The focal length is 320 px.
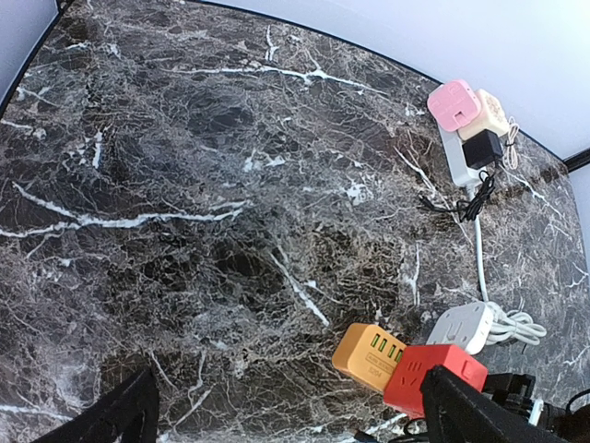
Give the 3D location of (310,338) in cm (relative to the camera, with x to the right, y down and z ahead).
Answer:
(2.1, 10.4, 27.3)

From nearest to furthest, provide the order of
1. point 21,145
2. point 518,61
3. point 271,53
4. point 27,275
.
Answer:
point 27,275 < point 21,145 < point 271,53 < point 518,61

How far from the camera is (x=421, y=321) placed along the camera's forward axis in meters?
0.317

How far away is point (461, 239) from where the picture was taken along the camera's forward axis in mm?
372

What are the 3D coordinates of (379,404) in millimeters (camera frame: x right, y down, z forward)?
(93, 183, 274)

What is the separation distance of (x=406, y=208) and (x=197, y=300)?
24.9 cm

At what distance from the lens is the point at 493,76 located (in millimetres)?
451

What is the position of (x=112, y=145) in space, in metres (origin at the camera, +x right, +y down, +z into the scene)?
(-0.165, -0.073, 0.262)

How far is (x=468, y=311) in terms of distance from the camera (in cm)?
25.7

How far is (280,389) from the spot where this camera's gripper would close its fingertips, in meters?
0.183

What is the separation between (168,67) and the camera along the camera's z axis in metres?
0.304

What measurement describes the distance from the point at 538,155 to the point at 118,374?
0.825 meters

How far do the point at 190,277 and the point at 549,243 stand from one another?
62.7cm

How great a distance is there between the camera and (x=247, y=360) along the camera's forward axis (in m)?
0.250

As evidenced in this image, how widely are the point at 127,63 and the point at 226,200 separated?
198mm

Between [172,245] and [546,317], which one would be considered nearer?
[172,245]

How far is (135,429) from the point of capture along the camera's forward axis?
76mm

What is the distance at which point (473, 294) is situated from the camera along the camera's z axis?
1.161 feet

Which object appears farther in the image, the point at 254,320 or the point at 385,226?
the point at 385,226

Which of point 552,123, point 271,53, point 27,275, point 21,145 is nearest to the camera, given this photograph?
point 27,275

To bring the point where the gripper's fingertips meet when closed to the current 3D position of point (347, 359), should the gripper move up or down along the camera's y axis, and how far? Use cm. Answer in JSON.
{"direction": "down", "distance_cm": 6.2}

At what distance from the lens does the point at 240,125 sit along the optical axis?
311 millimetres

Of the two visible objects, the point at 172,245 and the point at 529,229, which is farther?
the point at 529,229

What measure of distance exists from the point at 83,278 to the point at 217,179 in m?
0.150

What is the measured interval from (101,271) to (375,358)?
0.245 m

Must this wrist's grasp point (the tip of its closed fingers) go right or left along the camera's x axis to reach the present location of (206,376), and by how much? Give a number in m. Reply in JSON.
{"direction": "left", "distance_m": 0.069}

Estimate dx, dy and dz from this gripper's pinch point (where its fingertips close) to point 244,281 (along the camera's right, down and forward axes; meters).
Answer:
(-0.039, -0.004, 0.177)
